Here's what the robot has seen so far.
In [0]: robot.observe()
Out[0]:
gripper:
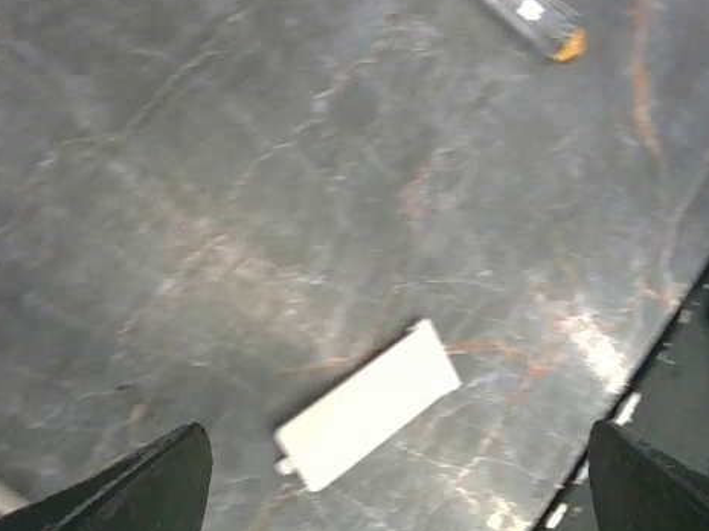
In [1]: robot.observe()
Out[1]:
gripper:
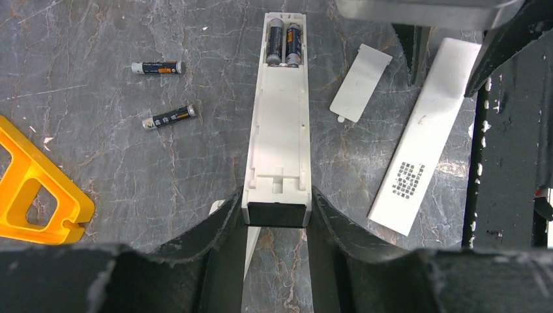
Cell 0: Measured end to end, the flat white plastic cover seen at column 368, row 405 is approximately 7 centimeters.
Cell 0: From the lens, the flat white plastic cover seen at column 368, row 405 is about 21 centimeters away.
